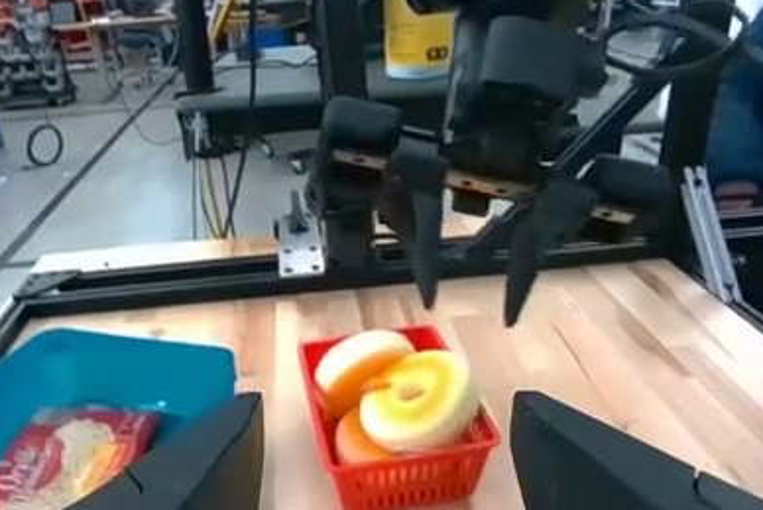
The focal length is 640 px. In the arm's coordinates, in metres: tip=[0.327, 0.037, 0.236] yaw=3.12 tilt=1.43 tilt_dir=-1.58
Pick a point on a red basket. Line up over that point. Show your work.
Red basket: at (431, 477)
Where the gripper would land: below the image
Error right in the image ≈ 0.033 m
Error up in the image ≈ 0.223 m
Image right, in the arm's axes = (cos(yaw), sin(yaw)) = (cos(3.12), sin(3.12)) = (-1.000, 0.022)
Image up, in the arm's axes = (-sin(yaw), cos(yaw)) = (-0.022, -1.000)
Move = error right × image right + error up × image up = 0.033 × (-1.000, 0.022) + 0.223 × (-0.022, -1.000) = (-0.038, -0.222) m
Target = tip + move = (0.327, 0.037) + (-0.038, -0.222) = (0.289, -0.185) m
Length of the move = √((-0.038)² + (-0.222)²) = 0.225 m
Lined up before the move (within 0.02 m)? 0.225 ≥ 0.02, so no
